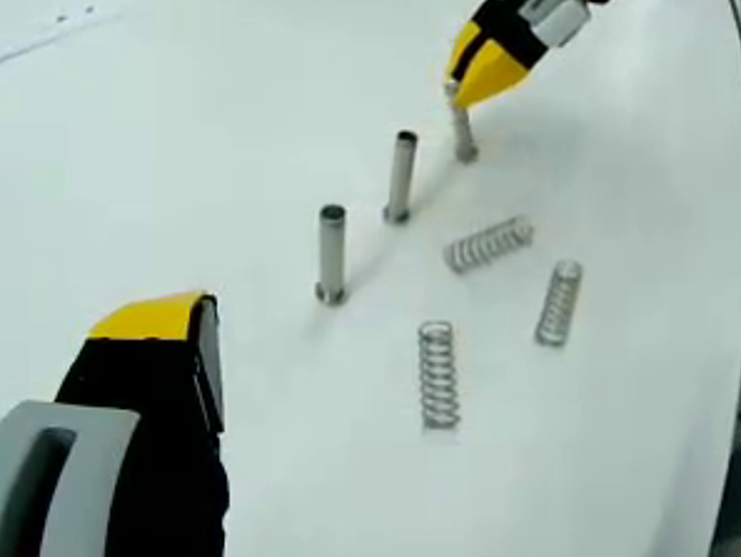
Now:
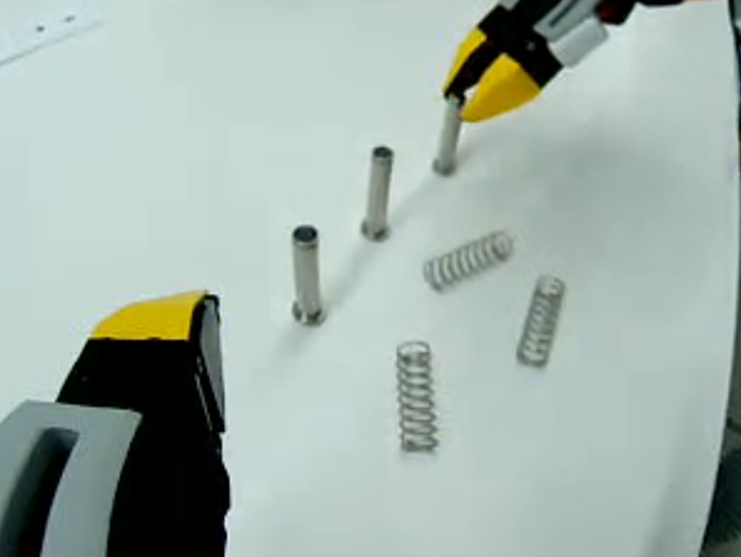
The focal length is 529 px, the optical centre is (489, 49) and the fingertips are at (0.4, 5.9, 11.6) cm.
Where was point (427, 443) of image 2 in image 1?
[448, 420]
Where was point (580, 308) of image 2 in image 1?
[595, 292]
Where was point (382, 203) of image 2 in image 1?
[405, 187]
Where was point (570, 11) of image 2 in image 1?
out of view
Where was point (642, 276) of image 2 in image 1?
[657, 262]
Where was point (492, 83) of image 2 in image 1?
[480, 68]
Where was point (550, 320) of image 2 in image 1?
[568, 302]
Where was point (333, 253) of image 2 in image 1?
[353, 238]
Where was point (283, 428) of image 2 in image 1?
[300, 413]
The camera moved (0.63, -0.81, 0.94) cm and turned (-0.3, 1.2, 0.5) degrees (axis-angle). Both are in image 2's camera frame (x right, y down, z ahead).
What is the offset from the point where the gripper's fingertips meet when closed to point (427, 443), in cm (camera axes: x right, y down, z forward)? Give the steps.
Match in image 1: (448, 420)
Lens distortion: too large to triangulate
Depth by eye ≈ 17.6 cm
Right of the camera ≈ -2.6 cm
Down from the camera ≈ 16.6 cm
From the fingertips = (right, down, depth) - fingertips = (-2.6, 16.6, 17.6) - (0.4, 5.9, 11.6) = (-3.0, 10.7, 6.0) cm
Between the fingers? no
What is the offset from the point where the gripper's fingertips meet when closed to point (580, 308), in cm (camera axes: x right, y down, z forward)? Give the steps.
Match in image 1: (595, 292)
Lens distortion: too large to triangulate
Depth by eye ≈ 26.6 cm
Right of the camera ≈ 5.0 cm
Down from the camera ≈ 14.4 cm
From the fingertips = (right, down, depth) - fingertips = (5.0, 14.4, 26.6) - (0.4, 5.9, 11.6) = (4.6, 8.5, 15.0) cm
Between the fingers? no
